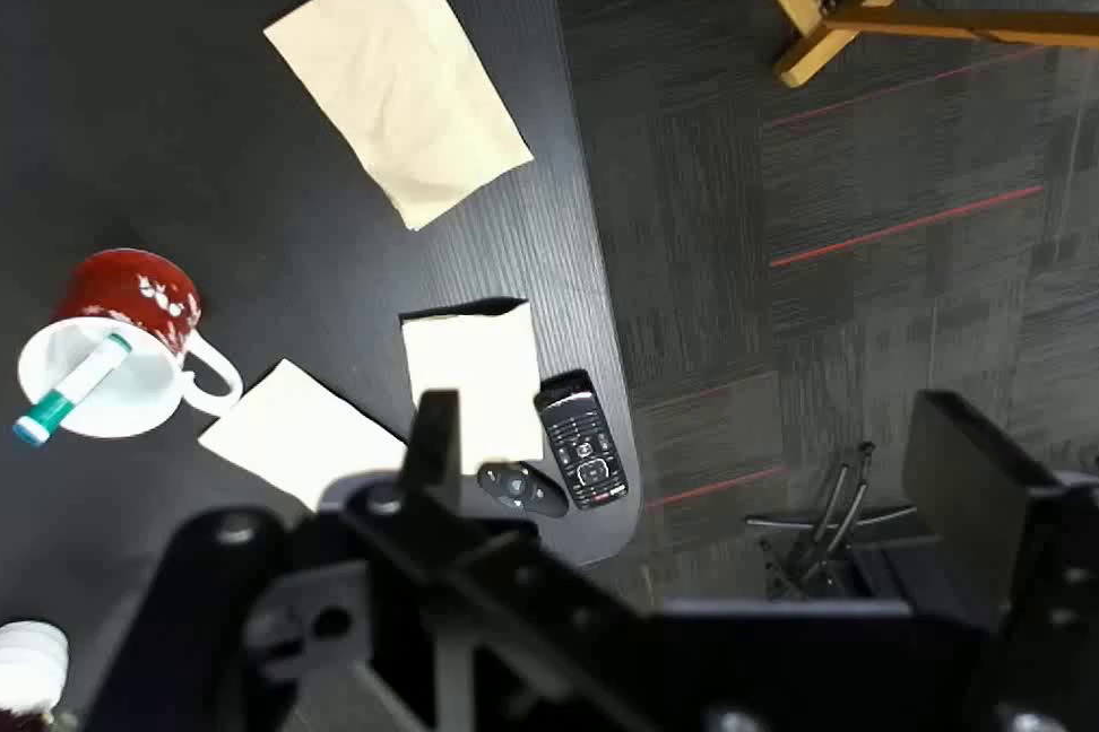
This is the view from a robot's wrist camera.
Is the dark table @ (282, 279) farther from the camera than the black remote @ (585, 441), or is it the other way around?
the black remote
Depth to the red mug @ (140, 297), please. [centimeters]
54.8 cm
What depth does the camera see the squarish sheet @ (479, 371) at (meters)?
0.698 m
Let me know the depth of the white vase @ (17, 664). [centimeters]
70.7 cm
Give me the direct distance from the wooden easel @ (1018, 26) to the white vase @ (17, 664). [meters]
1.410 m
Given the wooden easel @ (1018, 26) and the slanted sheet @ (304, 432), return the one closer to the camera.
the slanted sheet
